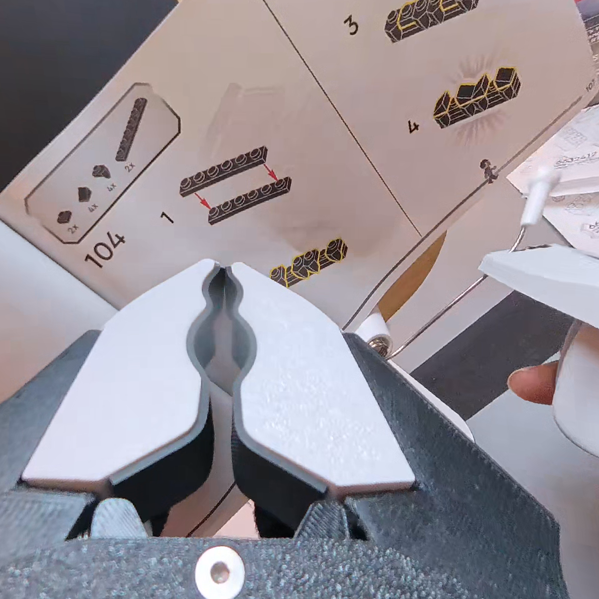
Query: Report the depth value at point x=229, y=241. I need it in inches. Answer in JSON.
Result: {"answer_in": 5.2}
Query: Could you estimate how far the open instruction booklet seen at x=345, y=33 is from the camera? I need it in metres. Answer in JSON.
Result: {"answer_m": 0.127}
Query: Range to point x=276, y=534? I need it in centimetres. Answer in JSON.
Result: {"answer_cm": 28.1}
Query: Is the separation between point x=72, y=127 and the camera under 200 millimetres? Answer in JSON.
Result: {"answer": true}
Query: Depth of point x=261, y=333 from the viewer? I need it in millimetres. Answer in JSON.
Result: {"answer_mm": 95}
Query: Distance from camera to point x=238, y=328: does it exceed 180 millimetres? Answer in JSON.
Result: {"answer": false}
